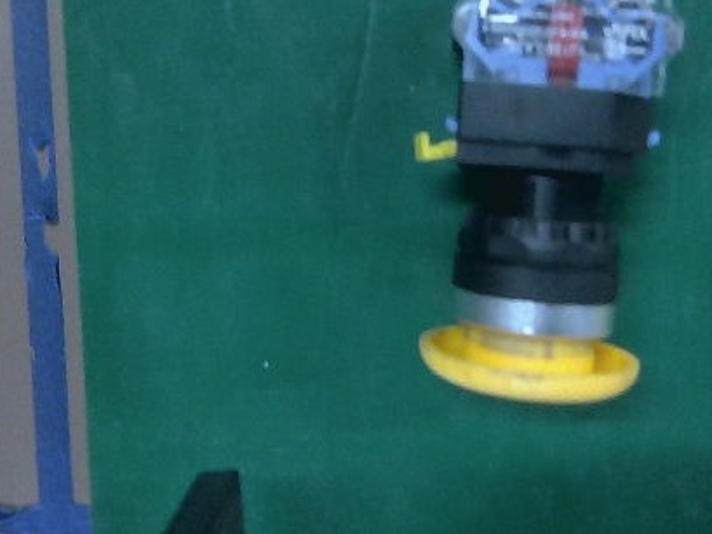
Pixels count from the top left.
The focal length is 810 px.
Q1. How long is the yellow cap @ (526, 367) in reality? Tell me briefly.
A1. From one end to the other, the yellow cap @ (526, 367) is roughly 3.9 cm.

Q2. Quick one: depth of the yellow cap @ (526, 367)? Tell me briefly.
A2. From the viewpoint of this photo, the yellow cap @ (526, 367) is 13.5 cm away.

